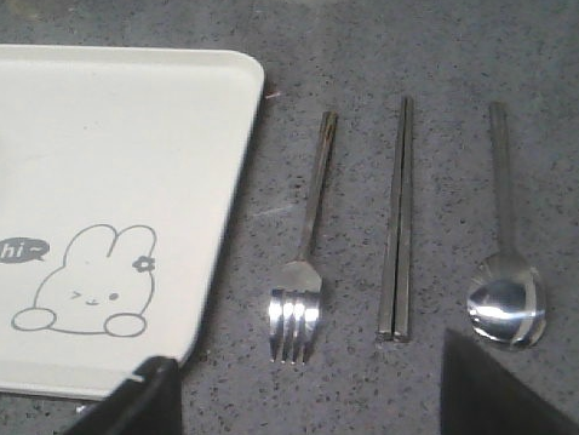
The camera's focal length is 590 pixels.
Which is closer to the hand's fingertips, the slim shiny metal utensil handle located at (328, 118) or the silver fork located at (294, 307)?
silver fork

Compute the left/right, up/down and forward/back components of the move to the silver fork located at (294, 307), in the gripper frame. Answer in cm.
0.8 to the left, 6.6 down and 16.2 forward

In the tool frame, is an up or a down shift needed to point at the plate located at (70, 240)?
down

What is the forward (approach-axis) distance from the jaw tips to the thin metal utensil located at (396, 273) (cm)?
18.0

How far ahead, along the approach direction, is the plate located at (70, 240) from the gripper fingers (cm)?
20.8

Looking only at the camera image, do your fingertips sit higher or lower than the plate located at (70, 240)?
lower

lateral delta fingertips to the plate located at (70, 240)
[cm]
13.2 to the left

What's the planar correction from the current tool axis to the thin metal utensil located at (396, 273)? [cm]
4.4 to the right and 5.6 down

